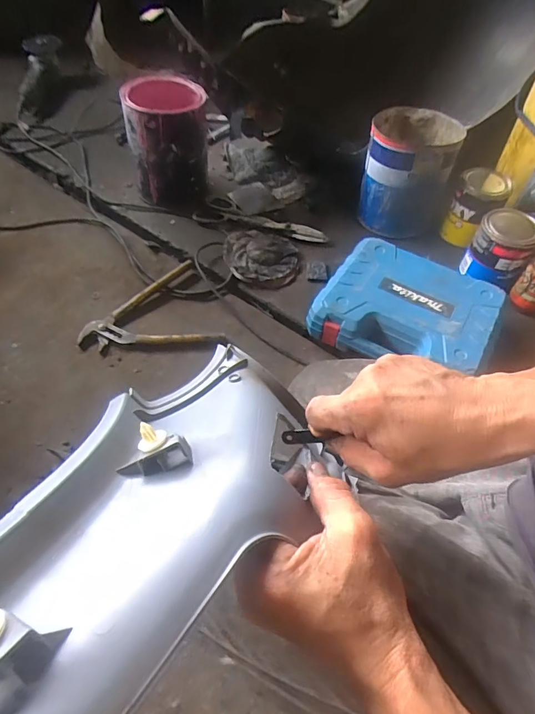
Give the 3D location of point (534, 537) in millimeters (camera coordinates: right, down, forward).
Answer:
(187, 126, 301)

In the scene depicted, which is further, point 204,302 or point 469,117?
point 469,117

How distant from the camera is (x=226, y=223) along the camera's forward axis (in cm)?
91.1

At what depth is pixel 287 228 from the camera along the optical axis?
0.901 m

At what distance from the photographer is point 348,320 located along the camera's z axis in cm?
69.0

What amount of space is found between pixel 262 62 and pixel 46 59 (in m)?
0.642

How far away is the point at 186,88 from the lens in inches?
34.27

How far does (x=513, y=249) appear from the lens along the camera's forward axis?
2.471 feet

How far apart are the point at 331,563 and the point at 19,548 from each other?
0.508 ft

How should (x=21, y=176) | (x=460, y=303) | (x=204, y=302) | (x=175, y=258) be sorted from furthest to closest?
(x=21, y=176), (x=175, y=258), (x=204, y=302), (x=460, y=303)

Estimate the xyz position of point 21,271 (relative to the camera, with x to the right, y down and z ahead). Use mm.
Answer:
(-466, -163, 818)

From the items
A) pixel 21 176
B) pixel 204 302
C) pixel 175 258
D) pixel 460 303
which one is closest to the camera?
pixel 460 303

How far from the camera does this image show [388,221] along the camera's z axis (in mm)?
888

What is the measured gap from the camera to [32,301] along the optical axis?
0.780 metres

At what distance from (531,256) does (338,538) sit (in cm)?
73.5

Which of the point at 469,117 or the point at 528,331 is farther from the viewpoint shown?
the point at 469,117

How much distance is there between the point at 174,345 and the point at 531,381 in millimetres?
567

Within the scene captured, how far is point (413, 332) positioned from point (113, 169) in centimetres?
78.0

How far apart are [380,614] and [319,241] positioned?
77.3 centimetres

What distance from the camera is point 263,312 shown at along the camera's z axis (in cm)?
79.2

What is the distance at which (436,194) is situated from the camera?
0.843 meters

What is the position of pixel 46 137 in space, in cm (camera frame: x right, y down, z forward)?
(-54.3, -53.9, 106.2)

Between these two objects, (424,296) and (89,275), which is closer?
(424,296)
